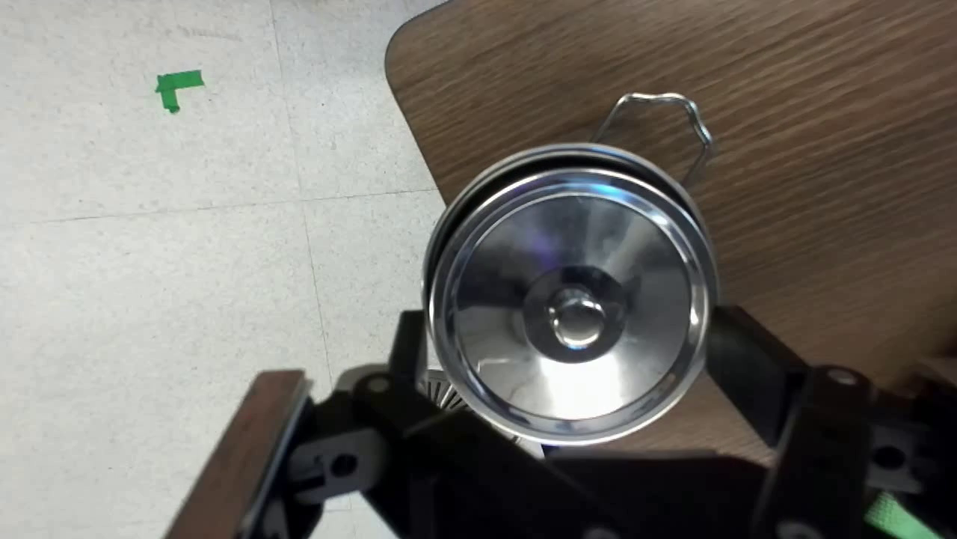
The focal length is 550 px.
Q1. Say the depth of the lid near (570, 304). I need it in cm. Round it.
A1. 16 centimeters.

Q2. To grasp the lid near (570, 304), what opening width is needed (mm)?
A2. 83 millimeters.

